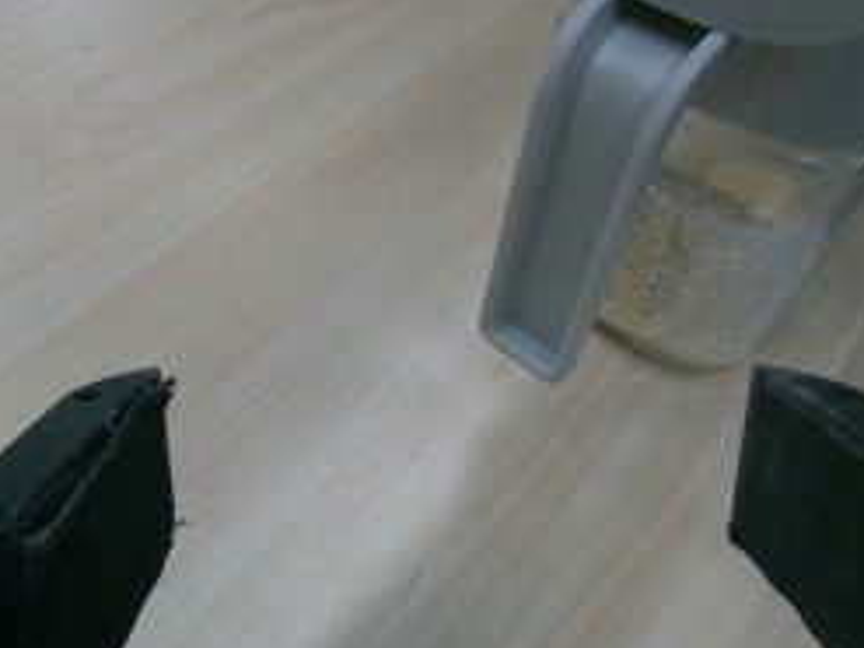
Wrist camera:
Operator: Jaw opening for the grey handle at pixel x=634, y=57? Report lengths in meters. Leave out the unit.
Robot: 0.022
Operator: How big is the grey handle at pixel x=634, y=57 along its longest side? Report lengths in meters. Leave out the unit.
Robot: 0.068
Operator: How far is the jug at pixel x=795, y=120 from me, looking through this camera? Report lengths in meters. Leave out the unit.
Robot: 0.130
